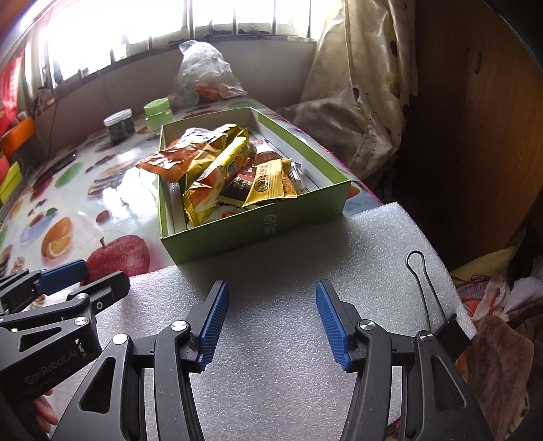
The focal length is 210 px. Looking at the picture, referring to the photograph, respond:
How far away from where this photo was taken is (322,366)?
0.10 metres

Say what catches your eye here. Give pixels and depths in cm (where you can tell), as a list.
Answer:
- long gold-and-orange wrapper (217, 172): 16.7 cm
- shallow green cardboard box (257, 227): 14.5 cm
- flat yellow packet (266, 185): 15.2 cm
- orange crinkled packet (176, 158): 18.3 cm
- white foam sheet (288, 271): 13.8 cm
- black binder clip (445, 330)

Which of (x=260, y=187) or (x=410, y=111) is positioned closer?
(x=260, y=187)

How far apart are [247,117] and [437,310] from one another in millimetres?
360

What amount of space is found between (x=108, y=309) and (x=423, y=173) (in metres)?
0.93

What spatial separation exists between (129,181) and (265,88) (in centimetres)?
61.3

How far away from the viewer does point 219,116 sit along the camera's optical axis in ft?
0.96

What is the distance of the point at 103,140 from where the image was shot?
1.232 ft

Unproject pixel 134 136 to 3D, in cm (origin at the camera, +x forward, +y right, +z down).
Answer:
(35.2, -29.8, -20.7)

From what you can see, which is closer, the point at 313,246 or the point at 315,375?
the point at 315,375

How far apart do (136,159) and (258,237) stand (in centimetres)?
26.4

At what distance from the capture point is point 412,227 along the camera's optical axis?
0.15 metres

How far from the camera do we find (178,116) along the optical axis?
0.42 m

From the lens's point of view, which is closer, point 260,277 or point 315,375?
point 315,375

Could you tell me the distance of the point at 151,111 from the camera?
1.005 feet

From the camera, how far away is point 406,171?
0.68 m

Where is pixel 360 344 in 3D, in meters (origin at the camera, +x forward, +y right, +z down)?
(0.068, 0.035, 0.044)

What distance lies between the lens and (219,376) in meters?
0.09
